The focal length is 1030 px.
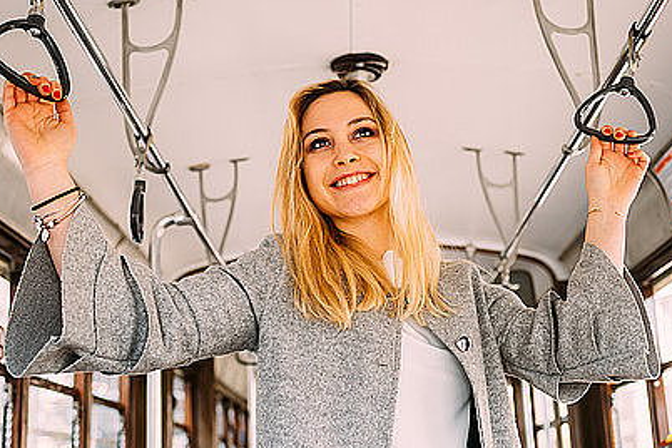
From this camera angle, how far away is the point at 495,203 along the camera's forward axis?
18.9 ft

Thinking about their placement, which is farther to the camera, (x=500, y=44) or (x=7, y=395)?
(x=7, y=395)

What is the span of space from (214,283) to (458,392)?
0.37 meters

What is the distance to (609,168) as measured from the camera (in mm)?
1526

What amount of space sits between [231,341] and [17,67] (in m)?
2.63

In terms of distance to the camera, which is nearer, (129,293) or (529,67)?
(129,293)

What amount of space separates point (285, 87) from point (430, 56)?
0.64 metres

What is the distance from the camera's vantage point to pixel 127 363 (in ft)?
4.20

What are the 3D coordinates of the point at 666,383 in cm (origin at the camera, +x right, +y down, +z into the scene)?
(180, 87, 560)

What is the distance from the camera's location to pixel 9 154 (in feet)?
13.4

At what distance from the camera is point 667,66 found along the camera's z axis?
383cm

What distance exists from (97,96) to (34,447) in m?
1.73

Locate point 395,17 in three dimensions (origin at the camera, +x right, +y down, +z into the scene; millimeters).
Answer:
(205, -714, 3527)

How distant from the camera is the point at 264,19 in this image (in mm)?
3543

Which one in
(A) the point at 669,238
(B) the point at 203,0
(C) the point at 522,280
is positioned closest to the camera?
(B) the point at 203,0

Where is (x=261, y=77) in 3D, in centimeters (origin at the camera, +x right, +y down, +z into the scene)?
(-29, -58, 405)

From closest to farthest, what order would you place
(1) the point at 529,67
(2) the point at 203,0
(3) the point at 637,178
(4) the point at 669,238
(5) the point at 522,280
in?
(3) the point at 637,178 < (2) the point at 203,0 < (1) the point at 529,67 < (4) the point at 669,238 < (5) the point at 522,280

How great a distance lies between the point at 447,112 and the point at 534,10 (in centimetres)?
108

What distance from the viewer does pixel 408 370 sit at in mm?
1406

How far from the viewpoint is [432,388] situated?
1401mm

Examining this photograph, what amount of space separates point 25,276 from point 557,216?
5.18 meters

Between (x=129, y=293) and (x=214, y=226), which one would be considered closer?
(x=129, y=293)

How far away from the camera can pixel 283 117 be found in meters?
4.54
